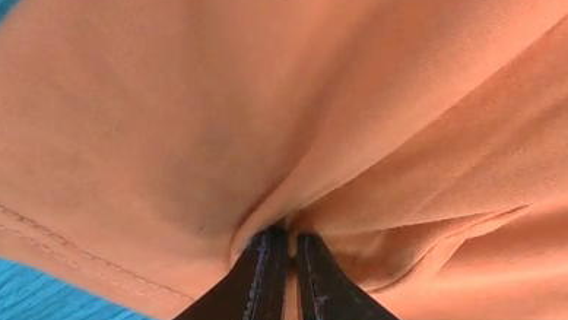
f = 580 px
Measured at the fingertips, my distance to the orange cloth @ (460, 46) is 68 millimetres.
